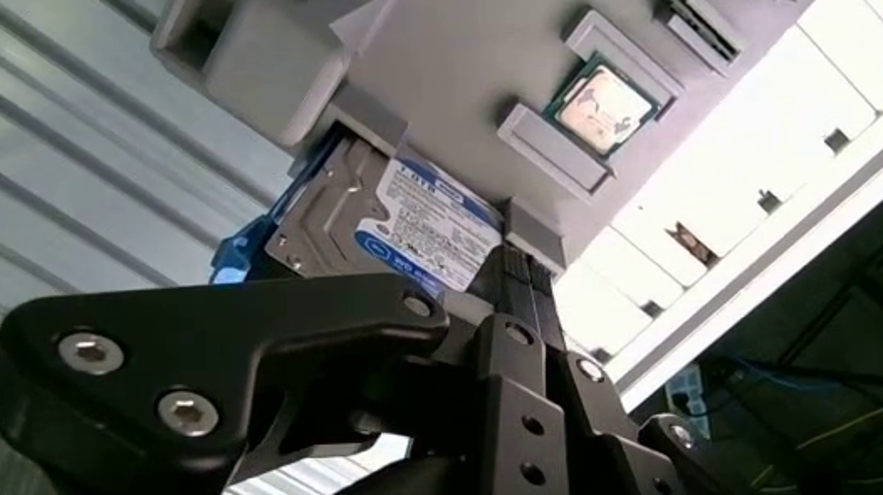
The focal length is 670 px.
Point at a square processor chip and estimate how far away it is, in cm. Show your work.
Location: (603, 109)
Endpoints: (572, 85), (632, 133)
Span in pixels = sqrt((632 - 572)**2 + (133 - 85)**2) = 77 px
Real span ~ 3.5 cm
Depth = focal length * real span / span in pixels = 670 * 3.5 / 77 = 30.5 cm
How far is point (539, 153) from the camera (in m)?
0.306
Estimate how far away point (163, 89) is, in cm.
31.3
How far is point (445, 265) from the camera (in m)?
0.243
